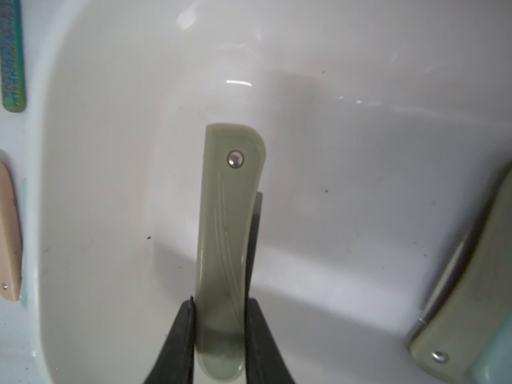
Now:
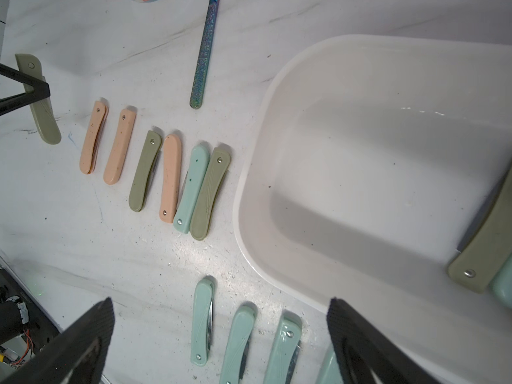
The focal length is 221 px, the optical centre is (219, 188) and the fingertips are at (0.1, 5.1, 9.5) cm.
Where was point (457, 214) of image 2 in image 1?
[418, 263]
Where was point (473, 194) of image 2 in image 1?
[440, 233]
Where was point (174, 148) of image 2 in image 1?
out of view
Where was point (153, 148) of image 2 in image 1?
out of view
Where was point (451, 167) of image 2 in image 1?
[408, 190]
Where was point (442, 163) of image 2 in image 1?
[396, 184]
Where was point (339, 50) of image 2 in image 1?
out of view
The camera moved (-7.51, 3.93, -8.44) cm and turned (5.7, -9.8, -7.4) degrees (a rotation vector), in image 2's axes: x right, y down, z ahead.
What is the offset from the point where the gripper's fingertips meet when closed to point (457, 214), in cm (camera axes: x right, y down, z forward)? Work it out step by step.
In image 1: (418, 263)
Lens distortion: small
Without the rotation = (418, 263) rotated by (-5.7, 9.8, 7.4) degrees = (497, 342)
Parallax in y = 342 - 214 = 128 px
Pixels from centre = 342 - 188 = 154 px
Depth = (focal length · move down - pixels from centre · move ahead) / parallax = (221 · 3.93 - 154 · (-8.44)) / 128 = (868.53 - (-1299.76)) / 128 = 2168.29 / 128 = 16.9 cm
Right of the camera = (x - centre x) · depth / focal length = (457 - 219) · 16.9 / 221 = 18.2 cm
Down from the camera = (y - centre y) · depth / focal length = (214 - 188) · 16.9 / 221 = 2.0 cm
Offset = (right, down, depth) - fingertips = (18.2, 2.0, 16.9) - (0.1, 5.1, 9.5) = (18.1, -3.1, 7.4) cm
Is that point where the fingertips would close? no
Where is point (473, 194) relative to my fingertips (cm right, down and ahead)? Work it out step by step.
In image 1: (440, 233)
Lens distortion: small
Without the rotation = (440, 233) rotated by (-5.7, 9.8, 7.4) degrees = (531, 309)
Parallax in y = 309 - 194 = 115 px
Pixels from centre = 309 - 188 = 121 px
Depth = (focal length · move down - pixels from centre · move ahead) / parallax = (221 · 3.93 - 121 · (-8.44)) / 115 = (868.53 - (-1021.24)) / 115 = 1889.77 / 115 = 16.4 cm
Right of the camera ≈ 19.0 cm
Down from the camera ≈ 0.5 cm
Offset = (right, down, depth) - fingertips = (19.0, 0.5, 16.4) - (0.1, 5.1, 9.5) = (18.9, -4.6, 6.9) cm
Is that point where the fingertips would close? no
